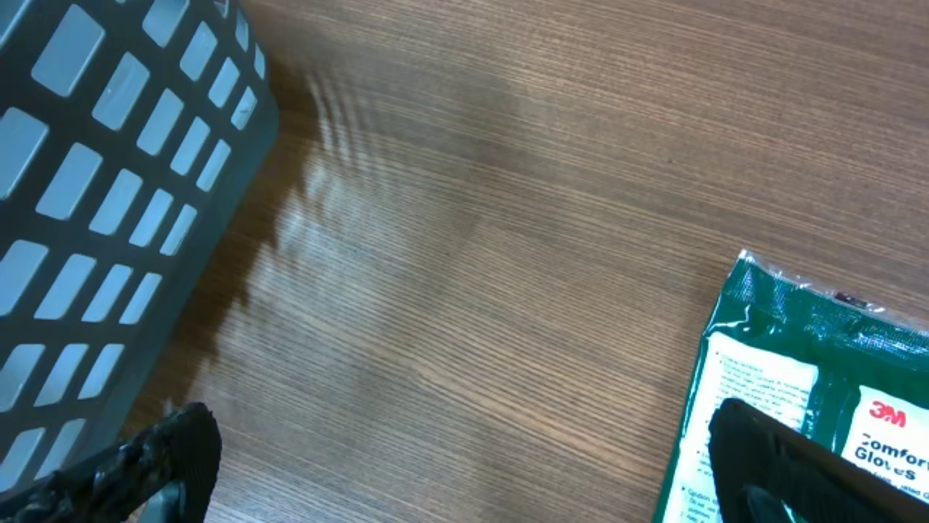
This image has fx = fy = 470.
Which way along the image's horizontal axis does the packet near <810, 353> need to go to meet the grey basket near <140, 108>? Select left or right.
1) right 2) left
2
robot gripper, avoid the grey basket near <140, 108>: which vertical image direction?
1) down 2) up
1
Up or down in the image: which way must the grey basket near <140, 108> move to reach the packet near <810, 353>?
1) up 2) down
2
